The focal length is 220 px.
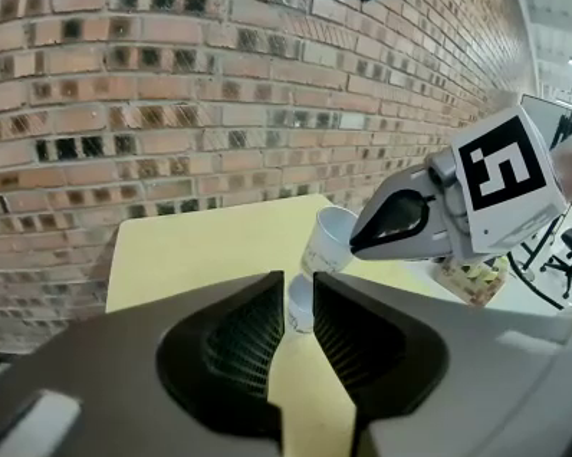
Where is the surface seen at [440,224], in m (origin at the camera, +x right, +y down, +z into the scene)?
(0.132, 0.003, 0.165)

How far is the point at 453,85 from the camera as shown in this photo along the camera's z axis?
0.792 metres

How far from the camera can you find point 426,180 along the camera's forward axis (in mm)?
174

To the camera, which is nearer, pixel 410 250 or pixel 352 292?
pixel 352 292

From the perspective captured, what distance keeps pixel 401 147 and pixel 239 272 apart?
86.5 centimetres

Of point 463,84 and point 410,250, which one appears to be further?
point 463,84

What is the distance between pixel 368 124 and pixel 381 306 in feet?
2.511

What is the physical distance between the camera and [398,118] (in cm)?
73.1

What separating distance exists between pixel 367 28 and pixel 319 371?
82.5cm

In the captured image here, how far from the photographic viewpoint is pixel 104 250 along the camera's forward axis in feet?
1.687

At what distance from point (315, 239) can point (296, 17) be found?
510mm

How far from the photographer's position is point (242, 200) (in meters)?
0.628

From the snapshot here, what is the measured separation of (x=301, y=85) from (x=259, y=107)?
0.130 meters

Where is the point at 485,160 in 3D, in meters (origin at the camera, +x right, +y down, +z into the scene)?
(0.136, -0.038, 0.110)

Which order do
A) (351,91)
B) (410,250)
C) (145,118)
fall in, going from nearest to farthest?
(410,250)
(145,118)
(351,91)

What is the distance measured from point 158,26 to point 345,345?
533 mm

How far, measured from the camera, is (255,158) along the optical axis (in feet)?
1.838

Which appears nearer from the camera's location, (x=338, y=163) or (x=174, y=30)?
(x=174, y=30)

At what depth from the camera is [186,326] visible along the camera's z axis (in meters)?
0.066

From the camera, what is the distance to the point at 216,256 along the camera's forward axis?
0.466 meters

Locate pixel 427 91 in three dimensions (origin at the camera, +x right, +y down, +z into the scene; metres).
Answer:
(0.640, -0.577, 0.720)

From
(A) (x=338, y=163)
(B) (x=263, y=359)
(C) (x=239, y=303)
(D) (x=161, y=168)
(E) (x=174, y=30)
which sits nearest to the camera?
(C) (x=239, y=303)

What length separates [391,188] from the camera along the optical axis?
207 mm
